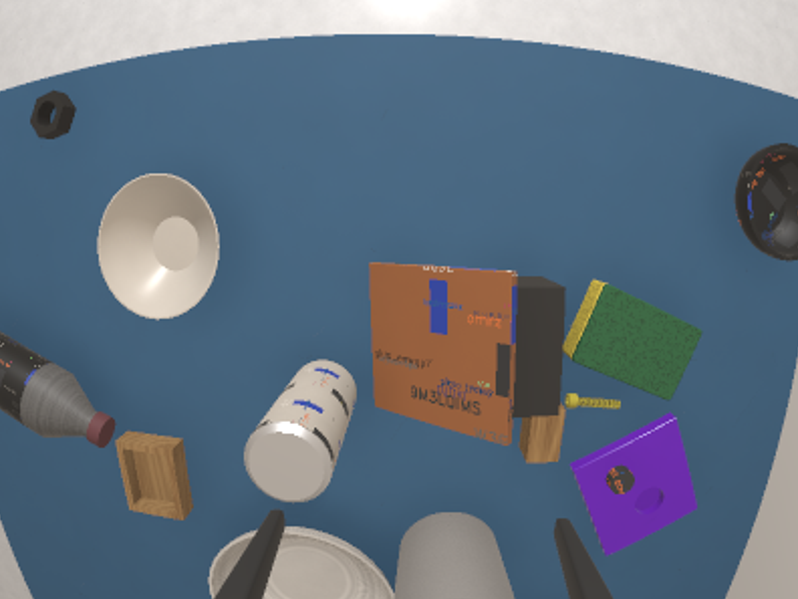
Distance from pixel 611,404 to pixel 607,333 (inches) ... 2.9
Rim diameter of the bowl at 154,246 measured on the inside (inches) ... 4.3
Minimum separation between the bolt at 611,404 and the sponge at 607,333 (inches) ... 0.8
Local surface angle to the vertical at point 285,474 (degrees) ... 90
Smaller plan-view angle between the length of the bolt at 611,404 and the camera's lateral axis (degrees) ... 7
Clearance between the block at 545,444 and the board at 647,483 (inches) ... 1.1
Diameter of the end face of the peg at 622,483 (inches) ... 0.9
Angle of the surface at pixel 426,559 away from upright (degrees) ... 3
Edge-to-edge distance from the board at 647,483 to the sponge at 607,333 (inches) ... 1.3
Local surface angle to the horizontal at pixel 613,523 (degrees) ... 0
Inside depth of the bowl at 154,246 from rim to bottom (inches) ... 1.4
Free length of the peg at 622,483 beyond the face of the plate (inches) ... 0.5
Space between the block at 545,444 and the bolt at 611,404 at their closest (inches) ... 0.3
